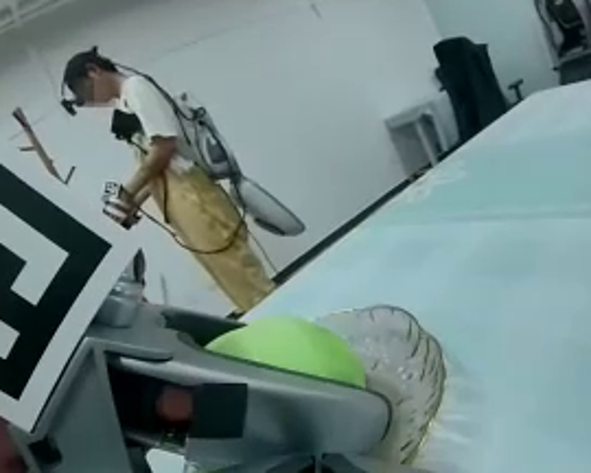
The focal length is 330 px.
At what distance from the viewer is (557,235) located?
0.694ft

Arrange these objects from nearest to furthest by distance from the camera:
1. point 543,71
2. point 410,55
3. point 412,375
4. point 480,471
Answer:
point 480,471 < point 412,375 < point 543,71 < point 410,55

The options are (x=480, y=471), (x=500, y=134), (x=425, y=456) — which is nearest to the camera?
(x=480, y=471)

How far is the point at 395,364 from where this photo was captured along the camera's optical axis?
0.588ft

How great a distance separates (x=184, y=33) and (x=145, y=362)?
3.386 metres

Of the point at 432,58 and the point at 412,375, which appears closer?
the point at 412,375

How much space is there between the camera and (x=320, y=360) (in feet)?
0.496

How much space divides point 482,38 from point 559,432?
4.681m

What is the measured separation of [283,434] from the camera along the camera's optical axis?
0.104 metres

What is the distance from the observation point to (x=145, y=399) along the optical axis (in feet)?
0.327

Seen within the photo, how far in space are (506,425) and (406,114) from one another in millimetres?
3772

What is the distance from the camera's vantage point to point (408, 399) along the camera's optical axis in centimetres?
15.2

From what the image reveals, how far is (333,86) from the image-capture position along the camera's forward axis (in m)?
3.338

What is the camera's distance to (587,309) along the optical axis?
0.457 feet

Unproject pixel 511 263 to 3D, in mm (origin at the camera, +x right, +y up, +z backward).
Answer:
(160, -17, -215)

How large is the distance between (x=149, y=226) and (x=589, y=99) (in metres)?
2.757

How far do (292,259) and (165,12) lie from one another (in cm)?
256.5

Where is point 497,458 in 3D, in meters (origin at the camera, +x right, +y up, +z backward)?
(0.084, -0.091, -0.103)

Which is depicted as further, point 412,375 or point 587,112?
point 587,112

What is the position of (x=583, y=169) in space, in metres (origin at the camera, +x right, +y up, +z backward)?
(0.299, 0.081, -0.276)

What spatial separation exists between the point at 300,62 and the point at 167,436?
359.5 cm

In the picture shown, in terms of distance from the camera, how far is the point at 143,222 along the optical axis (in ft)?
8.529

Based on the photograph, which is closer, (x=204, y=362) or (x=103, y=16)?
(x=204, y=362)
